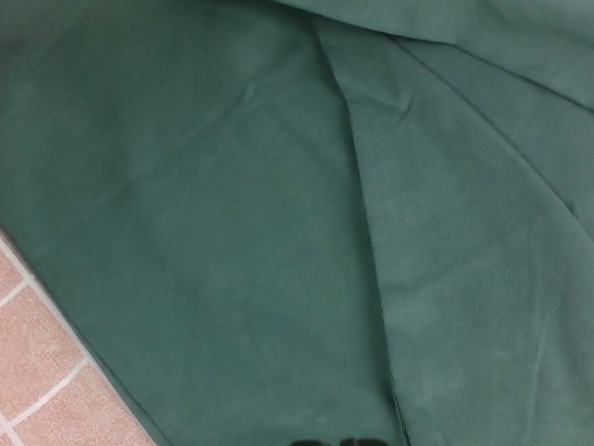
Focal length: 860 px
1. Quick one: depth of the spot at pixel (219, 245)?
approx. 0.336 meters
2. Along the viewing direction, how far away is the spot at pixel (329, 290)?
approx. 0.315 meters
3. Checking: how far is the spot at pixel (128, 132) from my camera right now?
approx. 0.375 meters
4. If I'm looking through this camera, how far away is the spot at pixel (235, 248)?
approx. 0.333 meters
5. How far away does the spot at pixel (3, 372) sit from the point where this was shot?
approx. 0.331 meters
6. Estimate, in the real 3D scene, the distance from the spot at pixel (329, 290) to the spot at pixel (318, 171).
approx. 0.053 meters
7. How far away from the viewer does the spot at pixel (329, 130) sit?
approx. 0.351 meters
